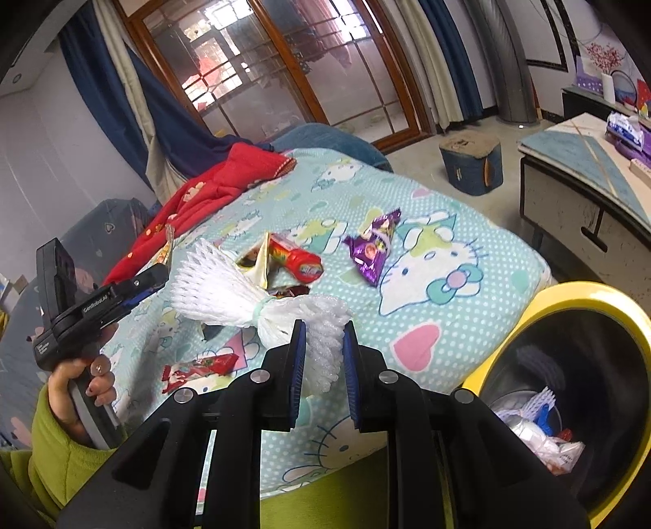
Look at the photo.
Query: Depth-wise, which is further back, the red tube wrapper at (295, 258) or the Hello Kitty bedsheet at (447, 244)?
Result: the red tube wrapper
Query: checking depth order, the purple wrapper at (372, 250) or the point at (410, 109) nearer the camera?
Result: the purple wrapper at (372, 250)
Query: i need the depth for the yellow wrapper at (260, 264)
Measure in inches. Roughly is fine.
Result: 10 inches
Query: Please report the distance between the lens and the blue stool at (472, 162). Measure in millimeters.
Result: 924 millimeters
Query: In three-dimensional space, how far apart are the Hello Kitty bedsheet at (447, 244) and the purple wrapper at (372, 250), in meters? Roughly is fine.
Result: 0.07 meters
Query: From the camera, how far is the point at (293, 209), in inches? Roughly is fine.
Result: 16 inches
